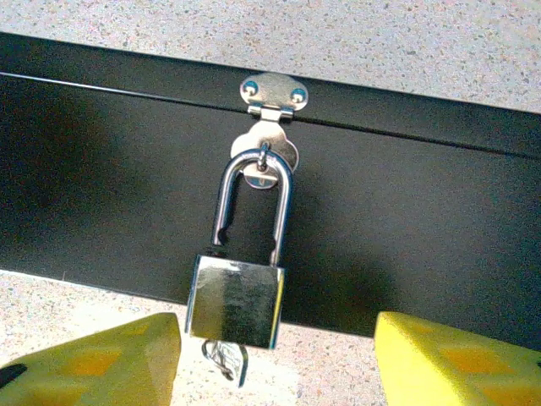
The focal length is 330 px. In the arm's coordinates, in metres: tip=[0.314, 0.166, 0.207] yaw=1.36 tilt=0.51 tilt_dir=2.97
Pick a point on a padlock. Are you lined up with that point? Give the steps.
Padlock: pixel (234, 300)
Where the gripper would land: (277, 321)
Offset right in the picture ≈ -0.013 m
Offset up in the picture ≈ 0.006 m
Picture right, in the arm's axes = (cos(yaw), sin(yaw)) = (cos(1.36), sin(1.36)) = (0.209, 0.978)
Picture up, in the arm's axes = (-sin(yaw), cos(yaw)) = (-0.978, 0.209)
Move = offset right · picture right + offset up · picture up = -0.013 · (0.209, 0.978) + 0.006 · (-0.978, 0.209) = (-0.009, -0.011) m
Goal = tip + move = (0.314, 0.166) + (-0.009, -0.011) = (0.305, 0.155) m
Length of the move = √((-0.009)² + (-0.011)²) = 0.014 m
Lined up (within 0.02 m)? 0.014 < 0.02, so yes
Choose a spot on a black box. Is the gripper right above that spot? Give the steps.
Black box: pixel (101, 178)
Where the gripper would land: (277, 321)
Offset right in the picture ≈ -0.061 m
Offset up in the picture ≈ 0.046 m
Picture right, in the arm's axes = (cos(yaw), sin(yaw)) = (cos(1.36), sin(1.36)) = (0.209, 0.978)
Picture up, in the arm's axes = (-sin(yaw), cos(yaw)) = (-0.978, 0.209)
Move = offset right · picture right + offset up · picture up = -0.061 · (0.209, 0.978) + 0.046 · (-0.978, 0.209) = (-0.058, -0.050) m
Goal = tip + move = (0.314, 0.166) + (-0.058, -0.050) = (0.256, 0.116) m
Length of the move = √((-0.058)² + (-0.050)²) = 0.077 m
Lined up (within 0.02 m)? 0.077 ≥ 0.02, so no
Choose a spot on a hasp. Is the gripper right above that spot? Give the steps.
Hasp: pixel (271, 95)
Where the gripper would land: (277, 321)
Offset right in the picture ≈ -0.001 m
Offset up in the picture ≈ 0.072 m
Picture right, in the arm's axes = (cos(yaw), sin(yaw)) = (cos(1.36), sin(1.36)) = (0.209, 0.978)
Picture up, in the arm's axes = (-sin(yaw), cos(yaw)) = (-0.978, 0.209)
Move = offset right · picture right + offset up · picture up = -0.001 · (0.209, 0.978) + 0.072 · (-0.978, 0.209) = (-0.071, 0.014) m
Goal = tip + move = (0.314, 0.166) + (-0.071, 0.014) = (0.243, 0.180) m
Length of the move = √((-0.071)² + 0.014²) = 0.072 m
Lined up (within 0.02 m)? 0.072 ≥ 0.02, so no
